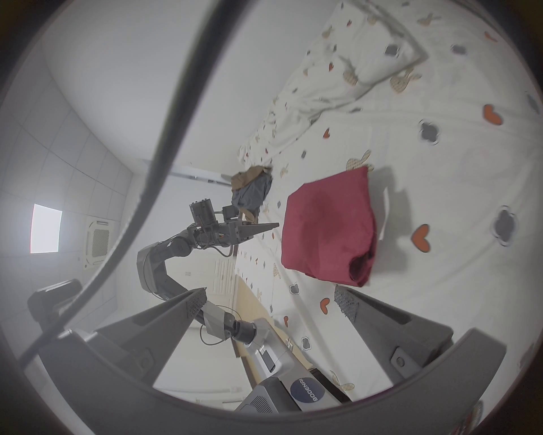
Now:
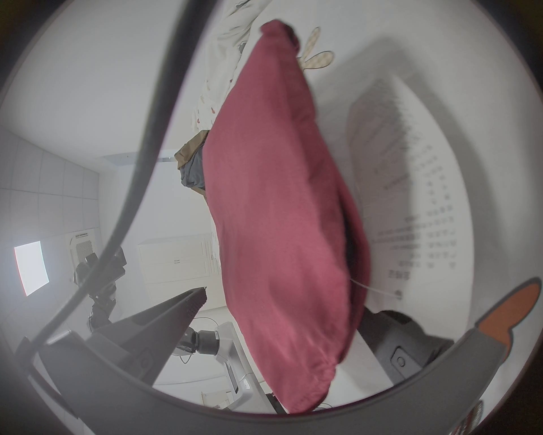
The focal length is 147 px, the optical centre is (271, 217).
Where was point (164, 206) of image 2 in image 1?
[186, 219]
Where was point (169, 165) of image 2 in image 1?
[200, 184]
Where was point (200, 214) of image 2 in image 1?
hidden
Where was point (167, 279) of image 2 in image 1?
hidden
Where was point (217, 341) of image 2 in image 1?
[254, 330]
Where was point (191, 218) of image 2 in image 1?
hidden
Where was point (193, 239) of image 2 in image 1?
[208, 257]
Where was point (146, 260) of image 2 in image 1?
hidden
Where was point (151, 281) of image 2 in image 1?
hidden
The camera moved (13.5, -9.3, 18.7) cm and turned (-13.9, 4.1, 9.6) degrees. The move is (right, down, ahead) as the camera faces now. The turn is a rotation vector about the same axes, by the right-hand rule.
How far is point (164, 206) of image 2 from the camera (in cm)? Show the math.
Match in image 1: (186, 219)
Lens distortion: too large to triangulate
Depth by eye ≈ 291.6 cm
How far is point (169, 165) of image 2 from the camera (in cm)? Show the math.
Match in image 1: (200, 184)
Lens distortion: too large to triangulate
Depth by eye ≈ 297.9 cm
